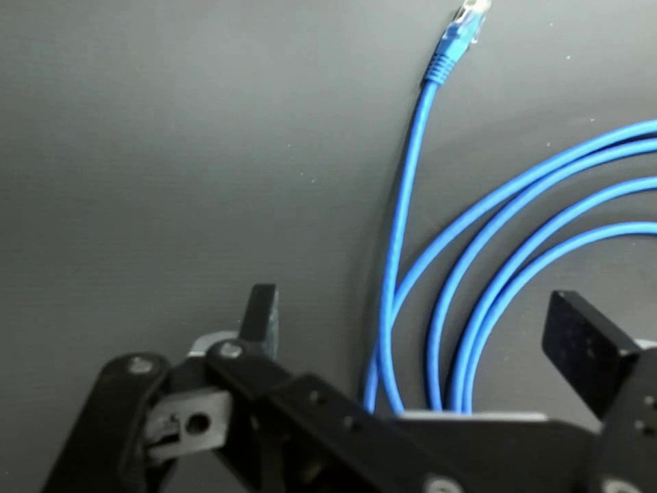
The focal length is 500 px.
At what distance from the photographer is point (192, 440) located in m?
0.11

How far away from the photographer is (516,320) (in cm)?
25.7

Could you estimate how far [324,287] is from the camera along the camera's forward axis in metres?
0.25

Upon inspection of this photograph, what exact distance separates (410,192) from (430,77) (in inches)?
2.12

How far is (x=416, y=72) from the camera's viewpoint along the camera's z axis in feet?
0.78

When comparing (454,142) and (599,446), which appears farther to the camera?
(454,142)

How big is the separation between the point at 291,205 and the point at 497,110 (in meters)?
0.11

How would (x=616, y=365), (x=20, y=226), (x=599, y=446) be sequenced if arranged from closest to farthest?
(x=599, y=446)
(x=616, y=365)
(x=20, y=226)

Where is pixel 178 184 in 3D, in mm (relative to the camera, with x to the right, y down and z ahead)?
(-71, -29, 236)

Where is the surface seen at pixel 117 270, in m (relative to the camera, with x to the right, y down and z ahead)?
(-0.101, 0.011, 0.239)

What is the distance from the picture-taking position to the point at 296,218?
9.54 inches

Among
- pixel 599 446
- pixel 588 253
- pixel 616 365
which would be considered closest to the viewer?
pixel 599 446

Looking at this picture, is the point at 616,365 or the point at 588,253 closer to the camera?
the point at 616,365

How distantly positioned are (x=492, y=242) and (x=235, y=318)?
0.434 ft

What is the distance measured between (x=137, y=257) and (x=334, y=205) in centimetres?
9.8

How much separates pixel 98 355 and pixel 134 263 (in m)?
0.05

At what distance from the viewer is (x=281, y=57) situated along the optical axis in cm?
23.4

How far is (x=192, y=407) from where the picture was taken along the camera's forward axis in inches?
4.37

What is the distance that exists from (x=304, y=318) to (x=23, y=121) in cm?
15.9

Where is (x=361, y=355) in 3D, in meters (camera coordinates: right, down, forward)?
(0.016, 0.055, 0.253)

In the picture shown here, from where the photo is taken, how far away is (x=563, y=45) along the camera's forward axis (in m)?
0.24

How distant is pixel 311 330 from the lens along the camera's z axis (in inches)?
9.81

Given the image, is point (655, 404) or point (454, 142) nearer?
point (655, 404)
